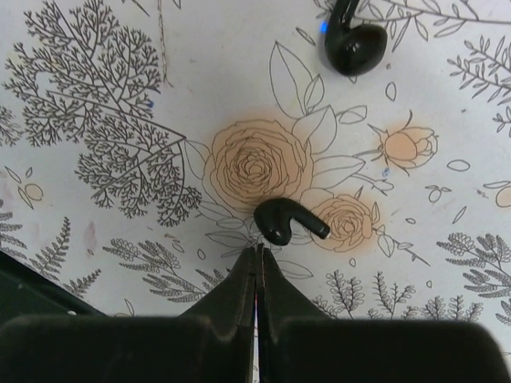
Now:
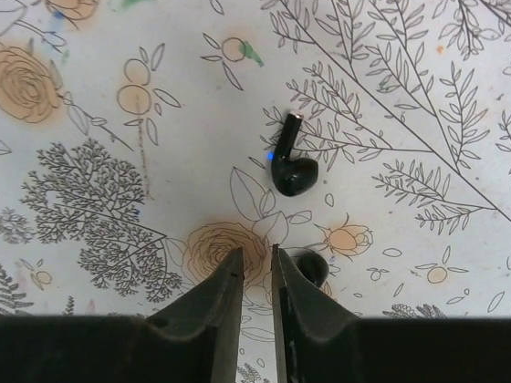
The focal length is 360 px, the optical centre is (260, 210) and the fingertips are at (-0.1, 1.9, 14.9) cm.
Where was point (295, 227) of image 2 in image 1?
[345, 128]
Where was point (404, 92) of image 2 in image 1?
out of view
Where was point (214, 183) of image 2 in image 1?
[250, 65]
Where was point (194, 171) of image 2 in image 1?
[225, 47]
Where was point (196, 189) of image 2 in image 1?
[226, 72]
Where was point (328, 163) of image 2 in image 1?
[395, 40]
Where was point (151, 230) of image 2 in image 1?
[166, 129]
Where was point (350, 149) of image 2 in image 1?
[425, 19]
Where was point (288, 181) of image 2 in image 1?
[349, 51]
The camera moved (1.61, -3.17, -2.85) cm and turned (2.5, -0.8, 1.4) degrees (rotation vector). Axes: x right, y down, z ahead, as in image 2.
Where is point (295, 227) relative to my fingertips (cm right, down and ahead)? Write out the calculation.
Match in image 1: (345, 128)
Lens distortion: small
Corrected for the turn = (345, 128) rotated by (-2.5, 0.8, -1.4) degrees = (348, 142)
Shift in y = 142 − 227 = -85 px
Pixels from centre = 142 − 210 = -68 px
Depth = (focal length × move down − pixels from centre × move ahead) ÷ shift = (360 × (-3.17) − (-68) × (-2.85)) ÷ (-85) = (-1141.2 − 193.8) ÷ (-85) = -1335 ÷ (-85) = 15.7 cm
Right of the camera = (x − centre x) × depth ÷ focal length = (295 − 260) × 15.7 ÷ 360 = 1.5 cm
Down from the camera = (y − centre y) × depth ÷ focal length = (227 − 210) × 15.7 ÷ 360 = 0.7 cm
Offset = (right, down, depth) − fingertips = (1.5, 0.7, 15.7) − (-0.1, 1.9, 14.9) = (1.6, -1.2, 0.8) cm
Between the fingers? maybe
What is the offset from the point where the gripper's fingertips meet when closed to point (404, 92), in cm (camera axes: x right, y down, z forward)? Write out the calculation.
Match in image 1: out of view, so can't triangulate
Depth by eye ≈ 13.0 cm
Right of the camera = (x − centre x) × depth ÷ focal length = (404 − 260) × 13.0 ÷ 360 = 5.2 cm
Down from the camera = (y − centre y) × depth ÷ focal length = (92 − 210) × 13.0 ÷ 360 = -4.3 cm
Offset = (right, down, depth) − fingertips = (5.2, -4.3, 13.0) − (-0.1, 1.9, 14.9) = (5.3, -6.2, -1.9) cm
Between the fingers? no
